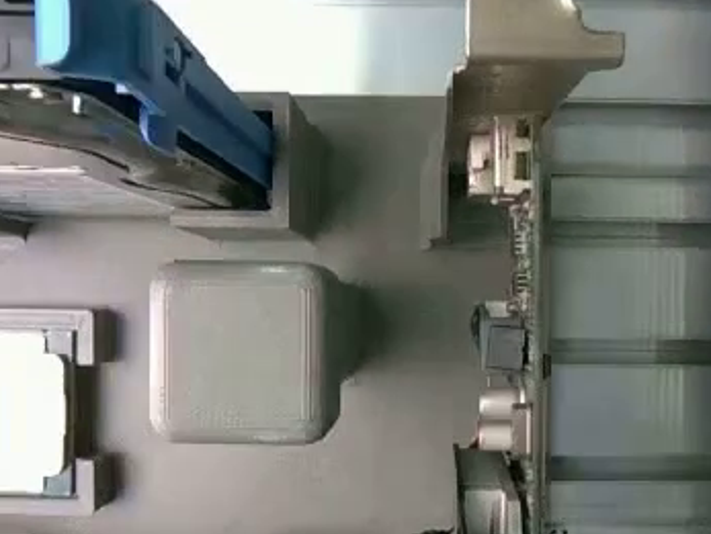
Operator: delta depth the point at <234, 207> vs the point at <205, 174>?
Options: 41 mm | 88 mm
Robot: 41 mm
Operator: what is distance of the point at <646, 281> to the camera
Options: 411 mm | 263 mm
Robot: 263 mm
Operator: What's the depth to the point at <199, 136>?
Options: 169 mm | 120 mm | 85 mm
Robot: 169 mm
